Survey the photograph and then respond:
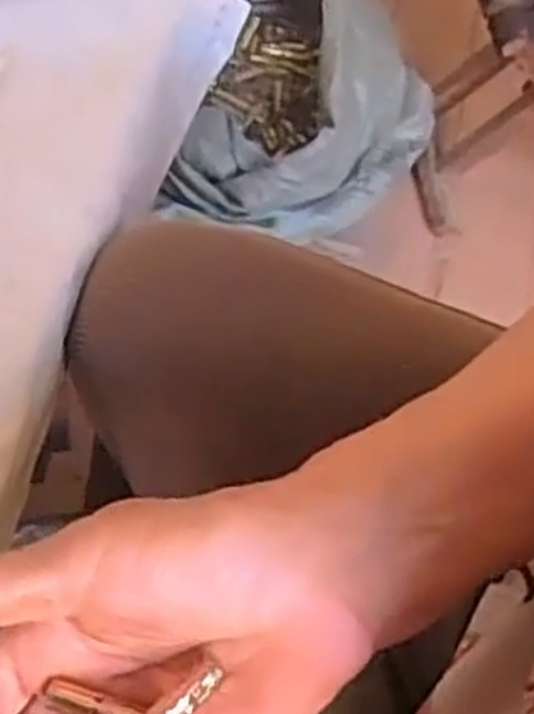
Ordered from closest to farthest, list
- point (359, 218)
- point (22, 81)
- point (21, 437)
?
point (21, 437), point (22, 81), point (359, 218)

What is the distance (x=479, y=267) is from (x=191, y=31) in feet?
2.314

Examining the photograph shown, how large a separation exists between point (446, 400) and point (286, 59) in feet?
3.175

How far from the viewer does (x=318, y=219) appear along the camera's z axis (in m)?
1.169

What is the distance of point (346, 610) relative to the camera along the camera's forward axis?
279 millimetres

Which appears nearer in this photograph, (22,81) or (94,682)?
(94,682)

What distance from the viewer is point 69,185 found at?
1.520ft

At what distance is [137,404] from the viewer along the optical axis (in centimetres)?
43.9

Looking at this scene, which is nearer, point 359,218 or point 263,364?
point 263,364

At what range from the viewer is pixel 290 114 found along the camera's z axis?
1.196 metres

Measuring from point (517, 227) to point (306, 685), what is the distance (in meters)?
0.997

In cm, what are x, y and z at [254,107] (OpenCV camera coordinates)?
(-1.7, -29.6, 117.8)

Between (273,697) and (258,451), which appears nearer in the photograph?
(273,697)

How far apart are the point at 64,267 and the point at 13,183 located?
6.1cm

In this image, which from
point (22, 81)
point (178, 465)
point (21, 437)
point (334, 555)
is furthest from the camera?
point (22, 81)

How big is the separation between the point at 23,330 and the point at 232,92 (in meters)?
0.812

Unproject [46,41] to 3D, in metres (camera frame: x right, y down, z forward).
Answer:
(-0.118, -0.168, 0.522)

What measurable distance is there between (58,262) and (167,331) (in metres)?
0.059

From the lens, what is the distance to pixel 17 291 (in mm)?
429

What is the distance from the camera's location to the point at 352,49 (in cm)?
113.7

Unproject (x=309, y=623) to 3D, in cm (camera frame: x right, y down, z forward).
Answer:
(1.1, 7.4, 27.6)

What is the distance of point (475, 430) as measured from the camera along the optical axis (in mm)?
305

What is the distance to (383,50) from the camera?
118.5 cm
